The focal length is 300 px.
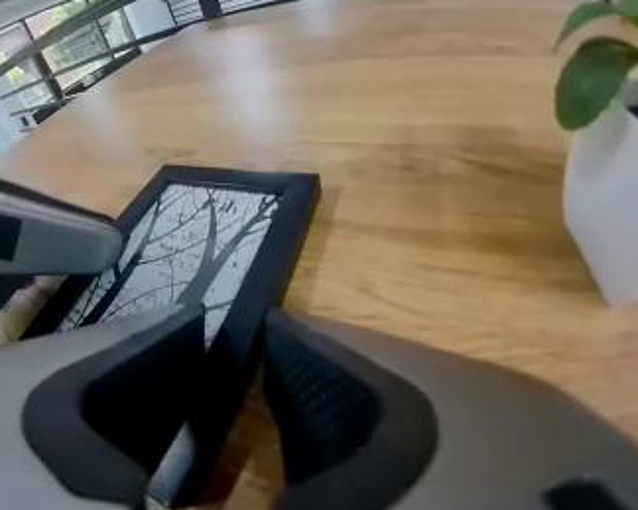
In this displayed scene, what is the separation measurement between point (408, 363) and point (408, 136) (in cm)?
14.8

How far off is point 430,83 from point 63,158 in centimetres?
38.3

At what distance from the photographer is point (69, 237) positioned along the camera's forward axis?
105mm

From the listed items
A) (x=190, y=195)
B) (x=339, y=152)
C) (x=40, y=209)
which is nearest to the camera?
(x=40, y=209)

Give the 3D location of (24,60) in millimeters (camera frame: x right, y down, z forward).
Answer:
(-1667, -1038, 903)

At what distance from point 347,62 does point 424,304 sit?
262 mm

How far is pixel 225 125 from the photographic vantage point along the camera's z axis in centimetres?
22.7

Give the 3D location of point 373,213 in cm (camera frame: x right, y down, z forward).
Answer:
(2.8, -2.0, 15.4)

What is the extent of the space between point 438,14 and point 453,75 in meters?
0.225

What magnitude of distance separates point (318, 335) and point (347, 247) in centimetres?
5.7

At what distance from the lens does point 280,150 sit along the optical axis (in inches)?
7.63

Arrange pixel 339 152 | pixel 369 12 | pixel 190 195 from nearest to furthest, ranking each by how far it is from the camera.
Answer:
pixel 190 195, pixel 339 152, pixel 369 12

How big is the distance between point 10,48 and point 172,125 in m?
5.663

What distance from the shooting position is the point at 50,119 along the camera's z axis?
0.350 m

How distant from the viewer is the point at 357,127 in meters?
0.199

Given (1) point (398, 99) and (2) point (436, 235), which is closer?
(2) point (436, 235)

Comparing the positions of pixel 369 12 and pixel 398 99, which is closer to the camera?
pixel 398 99

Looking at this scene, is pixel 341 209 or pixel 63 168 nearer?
pixel 341 209

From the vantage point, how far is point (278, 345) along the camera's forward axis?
0.104 m

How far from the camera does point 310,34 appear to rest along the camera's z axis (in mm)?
355

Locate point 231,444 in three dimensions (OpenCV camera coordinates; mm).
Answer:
(-27, 69, 101)

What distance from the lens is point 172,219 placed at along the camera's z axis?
154 millimetres

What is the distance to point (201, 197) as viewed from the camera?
162mm
